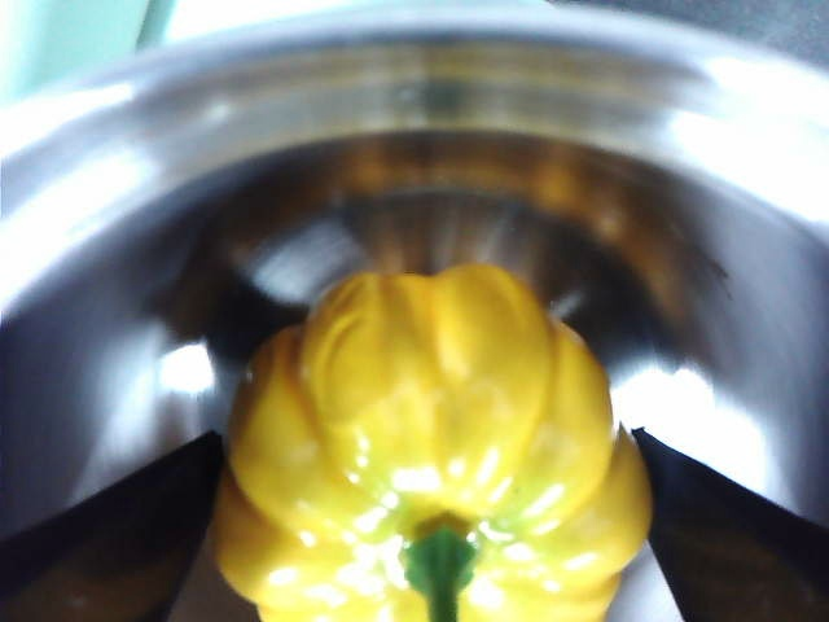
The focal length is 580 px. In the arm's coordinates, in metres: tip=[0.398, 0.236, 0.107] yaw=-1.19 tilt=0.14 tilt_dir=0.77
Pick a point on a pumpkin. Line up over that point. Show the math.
Pumpkin: pixel (435, 441)
Where the gripper would land: (429, 449)
Gap right in the picture ≈ 0.001 m
Gap up in the picture ≈ 0.020 m
Picture right, in the arm's axes = (cos(yaw), sin(yaw)) = (cos(-1.19), sin(-1.19)) = (0.372, -0.928)
Picture up, in the arm's axes = (-sin(yaw), cos(yaw)) = (0.928, 0.372)
Move = gap right * picture right + gap up * picture up = 0.001 * (0.372, -0.928) + 0.020 * (0.928, 0.372) = (0.019, 0.007) m
Target = tip + move = (0.398, 0.236) + (0.019, 0.007) = (0.417, 0.243) m
Length of the move = sqrt(0.019^2 + 0.007^2) = 0.02025 m
Lined up before moving (within 0.02 m)? 0.02025 >= 0.02, so no
